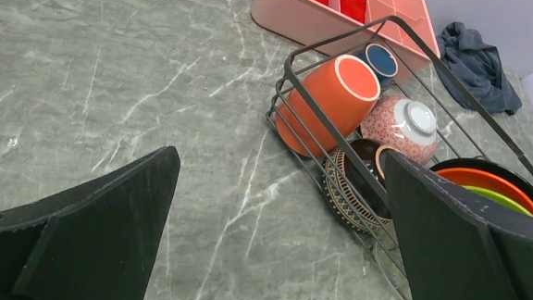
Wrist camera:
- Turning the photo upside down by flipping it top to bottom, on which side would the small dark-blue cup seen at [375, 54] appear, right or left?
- Right
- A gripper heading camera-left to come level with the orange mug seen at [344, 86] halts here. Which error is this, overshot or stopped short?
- Overshot
